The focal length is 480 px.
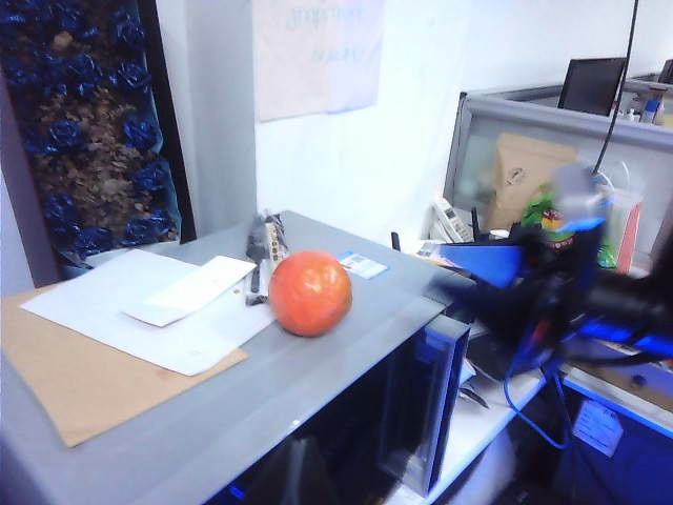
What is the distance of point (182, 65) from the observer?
32.72 inches

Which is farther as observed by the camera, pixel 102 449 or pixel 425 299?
pixel 425 299

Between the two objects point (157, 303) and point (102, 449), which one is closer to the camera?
point (102, 449)

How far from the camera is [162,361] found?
0.398 metres

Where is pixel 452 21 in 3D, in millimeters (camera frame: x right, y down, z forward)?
(231, -502, 1037)

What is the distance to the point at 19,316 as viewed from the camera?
439 mm

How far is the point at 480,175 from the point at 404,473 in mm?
957

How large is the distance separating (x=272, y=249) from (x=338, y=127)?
39.2 cm

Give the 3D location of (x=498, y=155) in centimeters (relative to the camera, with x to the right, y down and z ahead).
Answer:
(39.1, -25.2, 122.0)

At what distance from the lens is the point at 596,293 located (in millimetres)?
348

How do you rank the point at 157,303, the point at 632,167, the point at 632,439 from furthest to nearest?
the point at 632,167, the point at 632,439, the point at 157,303

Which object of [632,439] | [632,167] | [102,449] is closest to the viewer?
[102,449]

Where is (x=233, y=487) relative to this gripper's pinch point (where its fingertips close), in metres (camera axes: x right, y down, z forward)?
(-0.064, 0.115, 0.219)

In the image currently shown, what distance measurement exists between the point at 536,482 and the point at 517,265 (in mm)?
680

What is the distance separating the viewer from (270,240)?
59.7 cm

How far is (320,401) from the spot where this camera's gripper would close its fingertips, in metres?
0.289

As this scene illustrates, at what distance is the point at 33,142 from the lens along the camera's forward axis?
0.624 meters

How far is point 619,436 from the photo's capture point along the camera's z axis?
2.603ft

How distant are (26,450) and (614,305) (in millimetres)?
416

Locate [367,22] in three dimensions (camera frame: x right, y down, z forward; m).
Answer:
(0.038, -0.412, 0.853)

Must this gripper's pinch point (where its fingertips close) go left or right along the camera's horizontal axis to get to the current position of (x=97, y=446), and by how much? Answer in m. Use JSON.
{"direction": "left", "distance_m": 0.157}

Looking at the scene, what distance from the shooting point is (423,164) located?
3.751 ft

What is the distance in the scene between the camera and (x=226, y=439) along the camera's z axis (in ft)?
1.097

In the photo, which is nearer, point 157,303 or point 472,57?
point 157,303

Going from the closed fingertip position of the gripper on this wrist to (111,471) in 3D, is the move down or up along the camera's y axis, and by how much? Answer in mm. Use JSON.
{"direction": "down", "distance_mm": 101}

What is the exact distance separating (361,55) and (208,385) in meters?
0.689

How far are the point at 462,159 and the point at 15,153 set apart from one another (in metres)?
1.093
